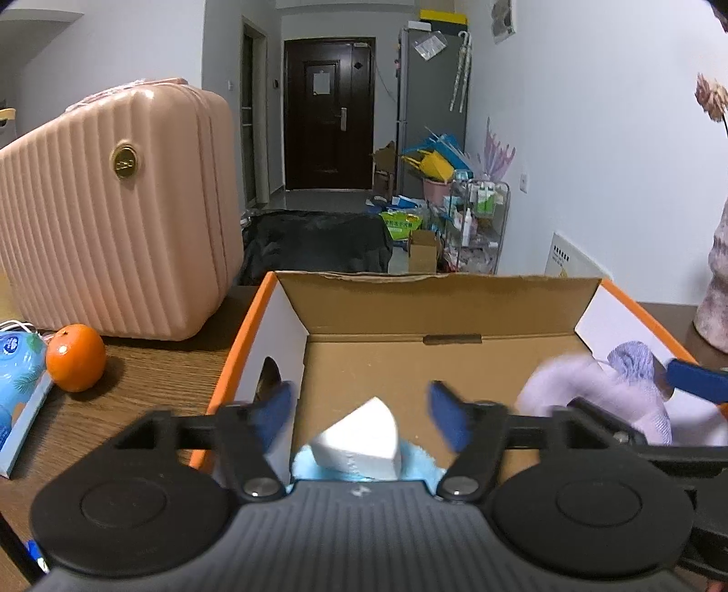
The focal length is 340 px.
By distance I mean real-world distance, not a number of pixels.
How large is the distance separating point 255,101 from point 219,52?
118.5 centimetres

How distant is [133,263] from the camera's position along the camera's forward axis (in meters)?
0.236

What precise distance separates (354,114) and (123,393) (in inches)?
175.58

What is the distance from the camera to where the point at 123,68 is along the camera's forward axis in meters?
1.673

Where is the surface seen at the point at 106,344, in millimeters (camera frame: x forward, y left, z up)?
(286, 273, -42)

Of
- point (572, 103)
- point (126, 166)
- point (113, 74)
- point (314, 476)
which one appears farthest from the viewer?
point (113, 74)

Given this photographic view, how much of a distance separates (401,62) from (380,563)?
2.895m

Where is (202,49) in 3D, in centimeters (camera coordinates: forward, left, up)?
(170.6, 113.5, 180.2)

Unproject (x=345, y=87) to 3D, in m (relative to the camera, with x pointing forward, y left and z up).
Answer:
(3.713, 0.214, 2.770)

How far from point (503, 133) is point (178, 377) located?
2039mm

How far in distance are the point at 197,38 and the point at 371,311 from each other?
2614 mm

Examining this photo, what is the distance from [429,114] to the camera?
93.64 inches

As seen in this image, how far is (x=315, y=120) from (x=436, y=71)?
219.3 centimetres

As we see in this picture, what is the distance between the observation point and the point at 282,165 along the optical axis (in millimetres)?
4262

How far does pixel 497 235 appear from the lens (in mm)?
1797

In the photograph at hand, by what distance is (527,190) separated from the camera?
1.463 meters

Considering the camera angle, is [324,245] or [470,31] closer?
[324,245]

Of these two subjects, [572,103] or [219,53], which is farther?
[219,53]

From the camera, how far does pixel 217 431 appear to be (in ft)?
0.262

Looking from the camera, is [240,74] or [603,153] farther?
[240,74]

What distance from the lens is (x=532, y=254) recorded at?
1442 mm

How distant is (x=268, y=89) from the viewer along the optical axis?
3262mm

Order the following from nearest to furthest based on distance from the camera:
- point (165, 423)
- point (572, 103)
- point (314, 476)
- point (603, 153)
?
point (165, 423), point (314, 476), point (603, 153), point (572, 103)
